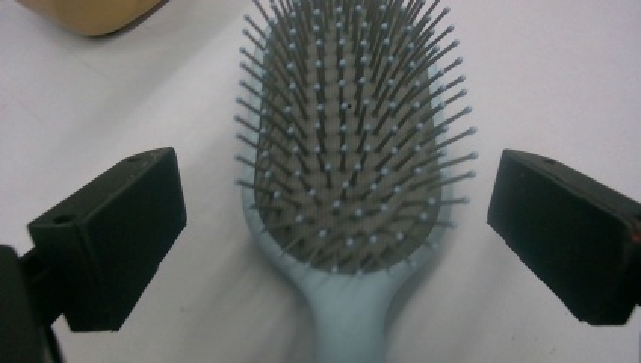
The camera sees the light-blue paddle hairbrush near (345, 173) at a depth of 8.7 centimeters.
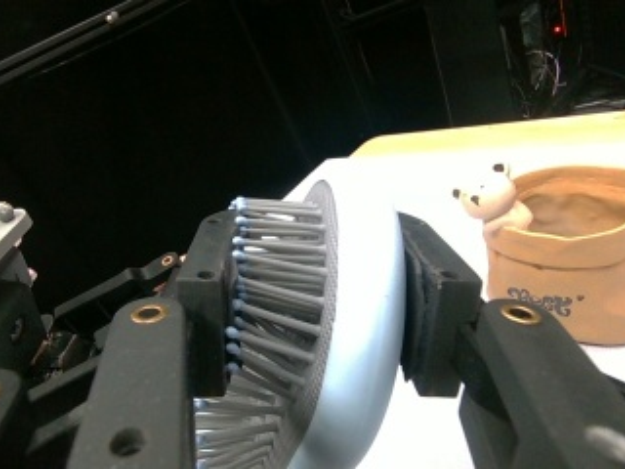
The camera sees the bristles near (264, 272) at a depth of 9.1 centimeters.
